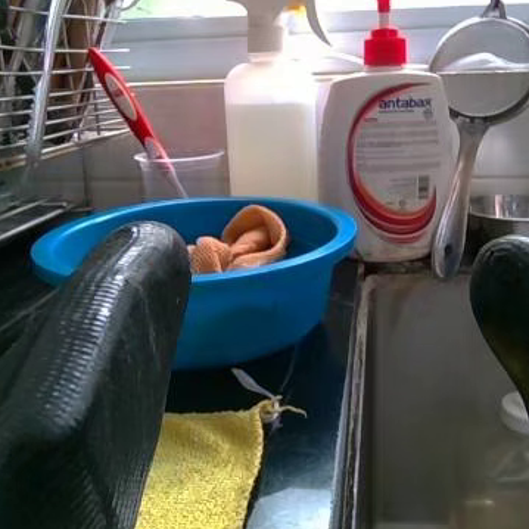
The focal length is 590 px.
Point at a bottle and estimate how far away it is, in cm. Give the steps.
Pixel: (388, 136)
Endpoints: (381, 262), (393, 28)
Size in pixels = sqrt((393 - 381)^2 + (262 - 28)^2) = 234 px
Real size ≈ 16.2 cm
Distance from the camera = focal length * real size / size in pixels = 590 * 16.2 / 234 = 40.8 cm
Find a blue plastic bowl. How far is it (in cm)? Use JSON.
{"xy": [246, 314], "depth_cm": 25.4}
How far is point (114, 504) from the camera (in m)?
0.064
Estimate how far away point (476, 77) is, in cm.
43.1
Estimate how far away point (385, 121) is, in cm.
39.4
